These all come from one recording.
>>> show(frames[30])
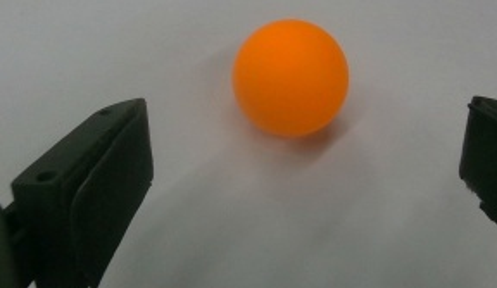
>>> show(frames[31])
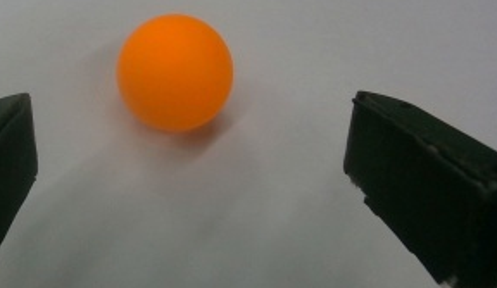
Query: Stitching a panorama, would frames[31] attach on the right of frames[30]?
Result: Yes
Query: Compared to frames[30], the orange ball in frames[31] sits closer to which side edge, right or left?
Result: Left
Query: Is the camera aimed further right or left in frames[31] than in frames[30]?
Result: Right
